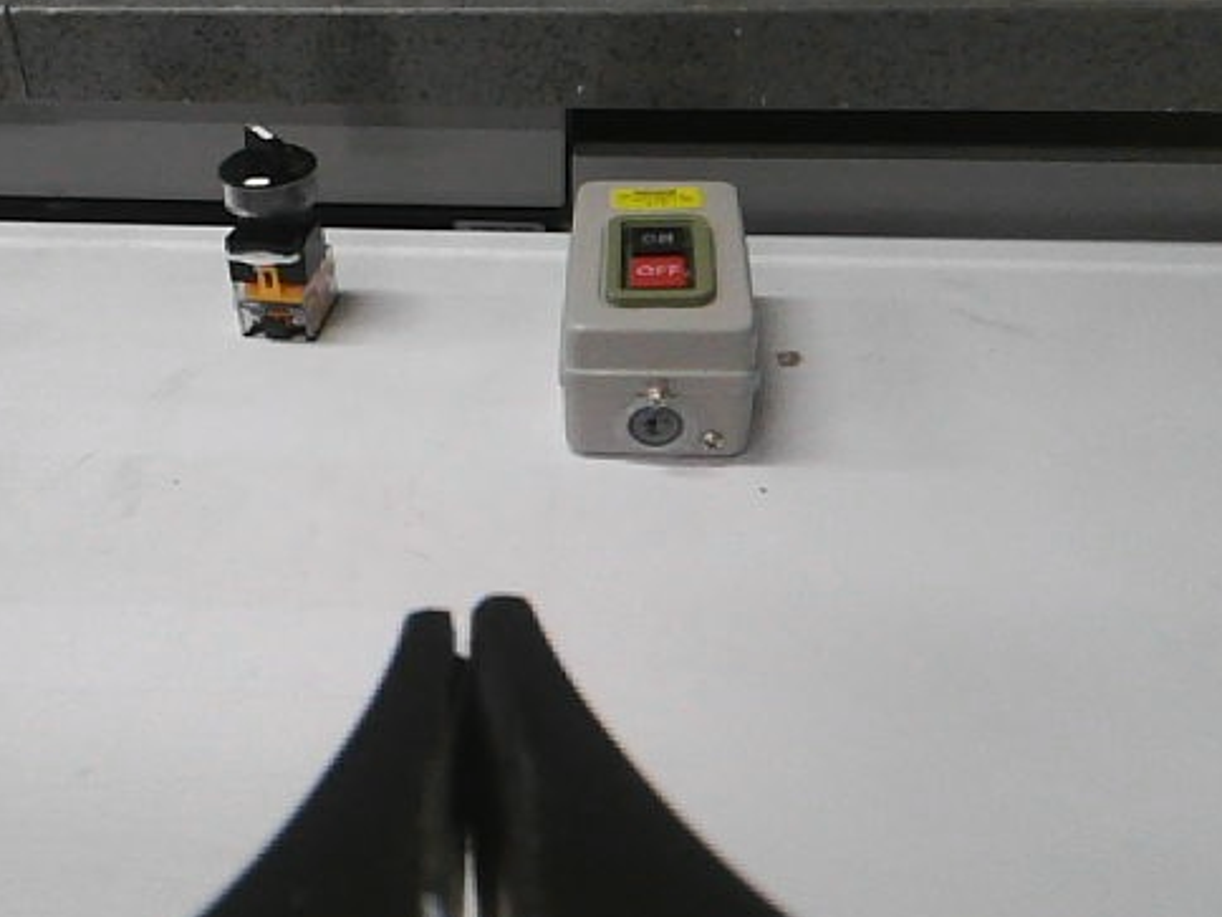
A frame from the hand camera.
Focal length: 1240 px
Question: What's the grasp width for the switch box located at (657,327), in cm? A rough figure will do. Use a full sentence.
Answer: Edge to edge, the switch box located at (657,327) spans 5 centimetres.

